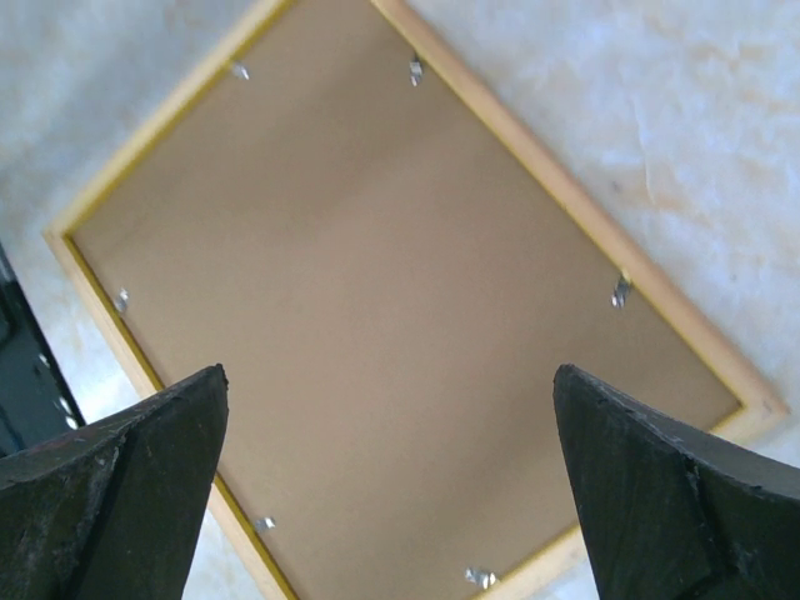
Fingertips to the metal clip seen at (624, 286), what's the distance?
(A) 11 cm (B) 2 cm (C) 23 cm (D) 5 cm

C

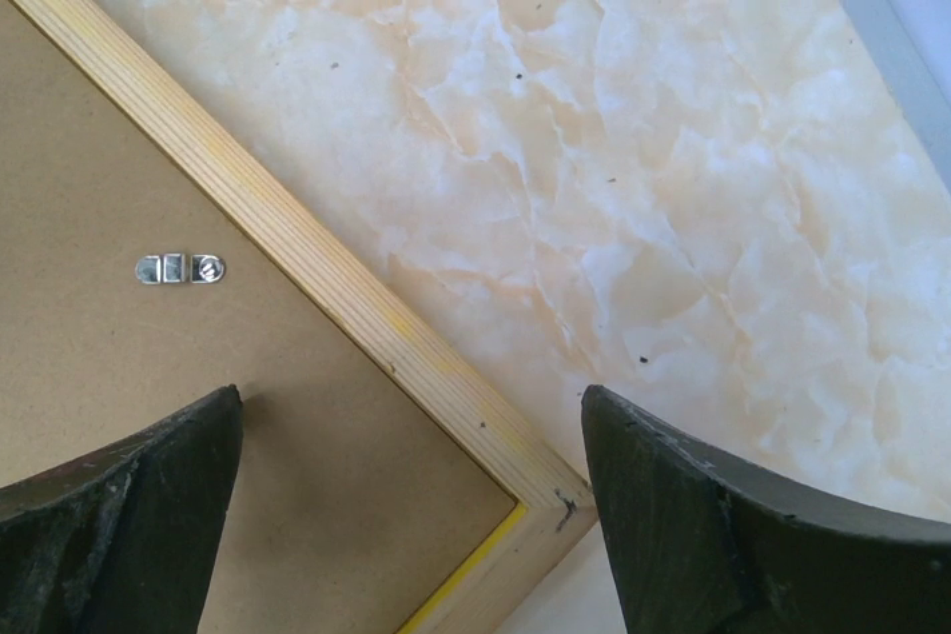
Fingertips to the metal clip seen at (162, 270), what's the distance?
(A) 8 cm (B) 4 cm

A

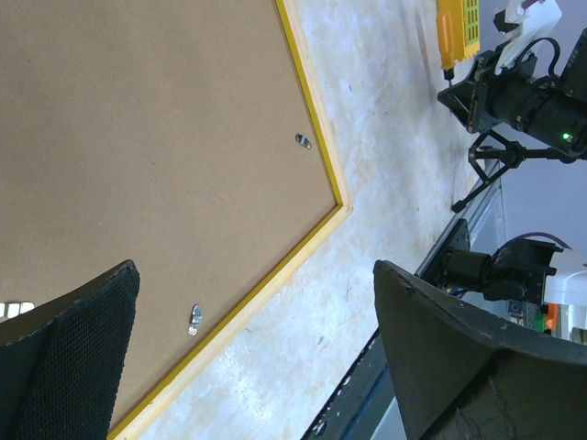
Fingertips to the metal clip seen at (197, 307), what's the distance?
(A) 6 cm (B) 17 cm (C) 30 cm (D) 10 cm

B

